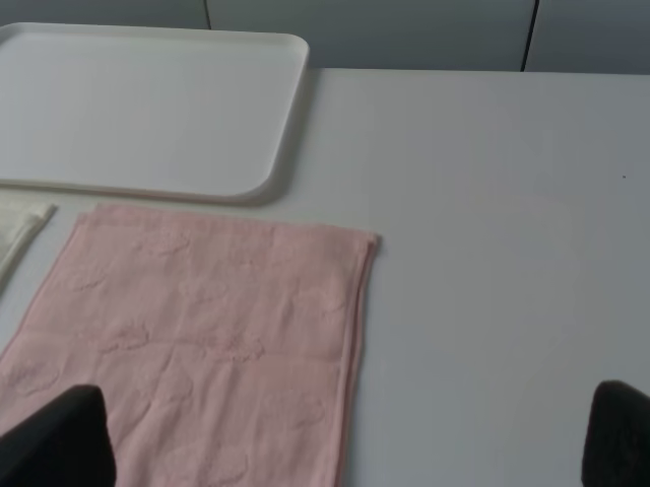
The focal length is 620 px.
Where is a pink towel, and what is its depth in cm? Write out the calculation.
Position in the image: (213, 327)
Edges: (16, 335), (356, 369)
Span in the image = √((356 − 16)² + (369 − 335)²) = 342 px
True span ≈ 24.0 cm
Depth = focal length × true span ÷ span in the image = 620 × 24.0 ÷ 342 = 43.5 cm
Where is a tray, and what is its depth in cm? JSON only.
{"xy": [120, 111], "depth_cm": 62.0}
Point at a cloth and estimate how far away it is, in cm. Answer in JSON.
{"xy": [23, 218], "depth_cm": 51.5}
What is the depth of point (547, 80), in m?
0.632
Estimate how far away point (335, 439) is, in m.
0.386
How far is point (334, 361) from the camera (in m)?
0.422
